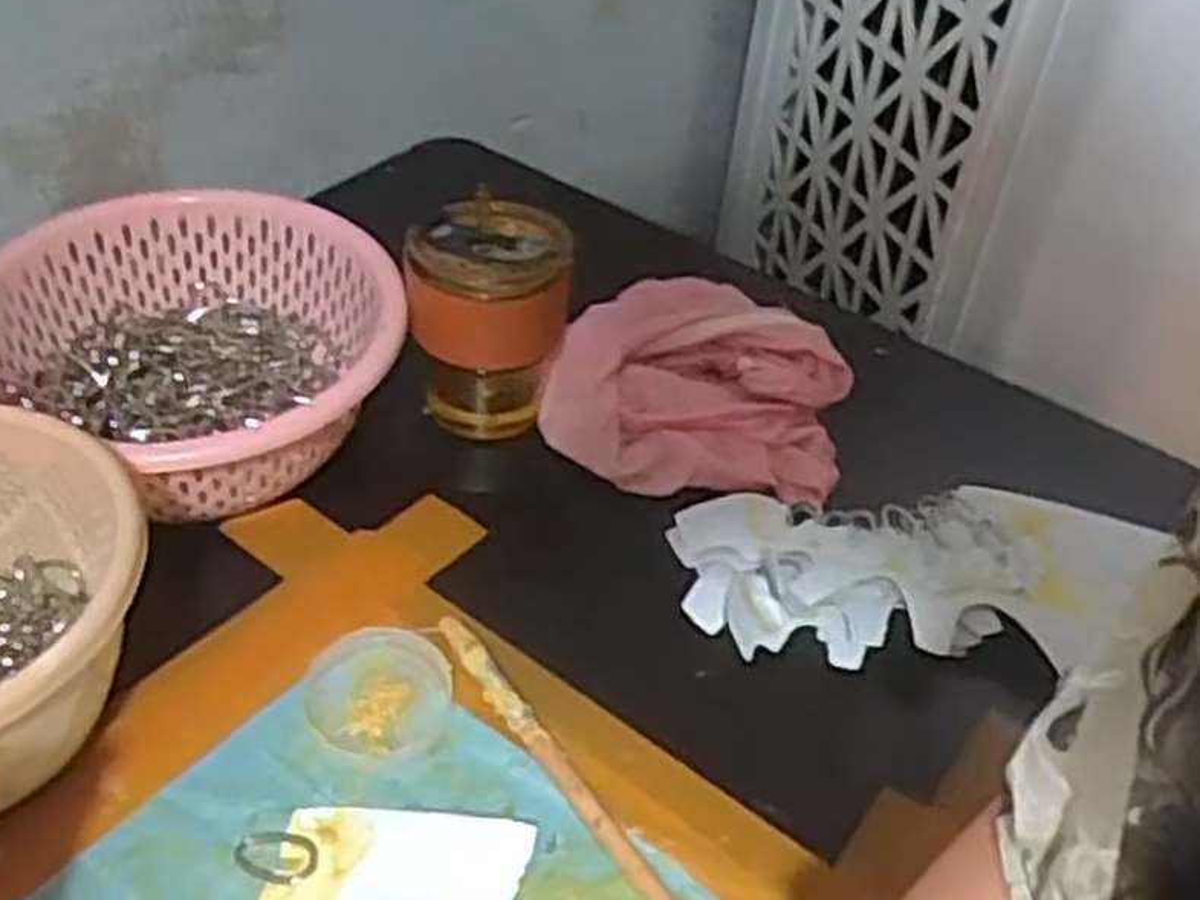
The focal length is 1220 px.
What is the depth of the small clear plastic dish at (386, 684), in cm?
53.3
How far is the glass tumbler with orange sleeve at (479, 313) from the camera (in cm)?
66.0
